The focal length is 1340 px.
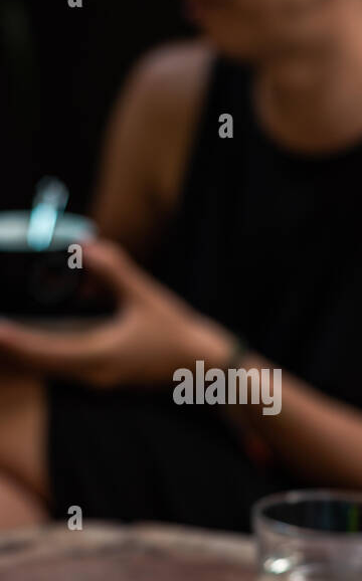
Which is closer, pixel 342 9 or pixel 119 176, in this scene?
pixel 342 9

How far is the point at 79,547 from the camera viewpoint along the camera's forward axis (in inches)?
46.6

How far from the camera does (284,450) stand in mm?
1633

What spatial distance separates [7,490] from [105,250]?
30 centimetres

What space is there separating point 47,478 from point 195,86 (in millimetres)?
798

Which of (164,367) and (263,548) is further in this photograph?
(164,367)

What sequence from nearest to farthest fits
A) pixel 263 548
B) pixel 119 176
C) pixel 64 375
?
pixel 263 548 < pixel 64 375 < pixel 119 176

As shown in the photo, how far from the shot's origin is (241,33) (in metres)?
1.79

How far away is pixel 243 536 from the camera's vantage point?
4.57 feet

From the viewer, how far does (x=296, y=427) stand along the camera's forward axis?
5.23 ft

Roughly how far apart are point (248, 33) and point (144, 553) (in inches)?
33.0

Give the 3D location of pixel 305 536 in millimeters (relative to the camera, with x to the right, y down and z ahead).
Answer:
(93, 185, 997)

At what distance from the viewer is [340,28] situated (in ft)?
5.90

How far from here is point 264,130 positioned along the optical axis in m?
1.93

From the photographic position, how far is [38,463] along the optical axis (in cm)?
156

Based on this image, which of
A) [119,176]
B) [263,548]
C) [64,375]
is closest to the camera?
[263,548]

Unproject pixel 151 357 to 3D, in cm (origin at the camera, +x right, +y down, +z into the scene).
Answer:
(-4, 8, 159)

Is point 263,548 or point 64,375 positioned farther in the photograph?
point 64,375

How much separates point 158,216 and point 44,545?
42.6 inches

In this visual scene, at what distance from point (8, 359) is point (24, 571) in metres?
0.43

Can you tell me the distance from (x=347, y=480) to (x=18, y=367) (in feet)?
1.37

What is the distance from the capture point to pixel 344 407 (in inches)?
69.8

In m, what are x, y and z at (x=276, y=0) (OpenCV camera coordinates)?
(0.12, -0.37, 1.76)
